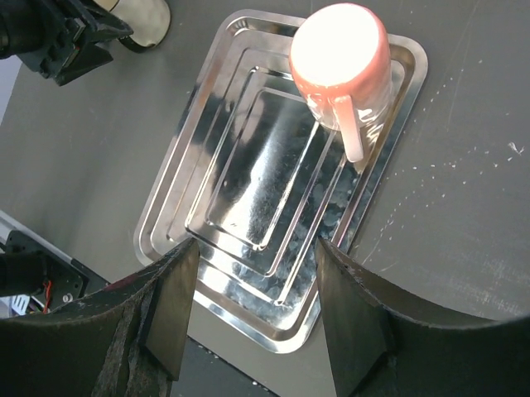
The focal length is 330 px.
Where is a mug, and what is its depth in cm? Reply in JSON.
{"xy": [339, 55], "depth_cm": 26.0}
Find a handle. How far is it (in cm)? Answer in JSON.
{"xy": [346, 115], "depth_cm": 27.3}
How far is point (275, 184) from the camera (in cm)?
36.8
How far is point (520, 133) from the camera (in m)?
0.281
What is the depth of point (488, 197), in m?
0.285
